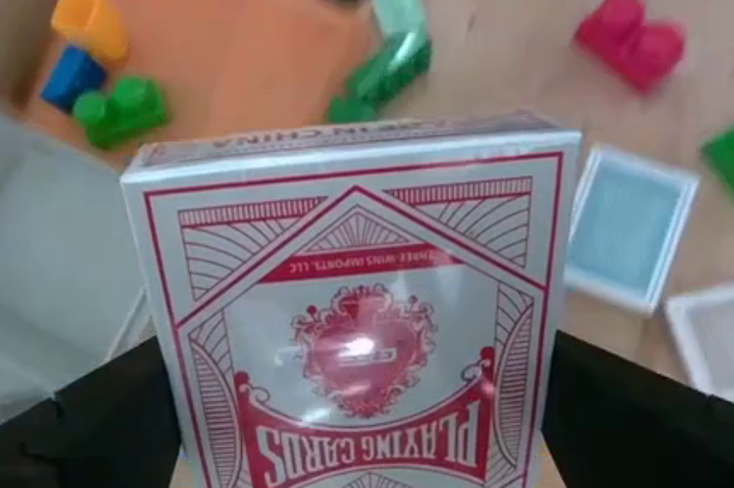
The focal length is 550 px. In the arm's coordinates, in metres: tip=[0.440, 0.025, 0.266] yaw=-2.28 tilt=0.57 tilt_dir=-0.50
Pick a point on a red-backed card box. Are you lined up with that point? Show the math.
Red-backed card box: pixel (357, 338)
Spot straight below the gripper: (357, 345)
Offset right in the picture ≈ 0.001 m
Offset up in the picture ≈ 0.001 m
Picture right, in the arm's axes = (cos(yaw), sin(yaw)) = (cos(-2.28), sin(-2.28)) = (-0.651, -0.759)
Picture up, in the arm's axes = (-sin(yaw), cos(yaw)) = (0.759, -0.651)
Move = offset right · picture right + offset up · picture up = 0.001 · (-0.651, -0.759) + 0.001 · (0.759, -0.651) = (0.000, -0.001) m
New position = tip + move = (0.440, 0.025) + (0.000, -0.001) = (0.440, 0.024) m
Distance to move = √(0.000² + (-0.001)²) = 0.001 m
Lined up (within 0.02 m)? 0.001 < 0.02, so yes
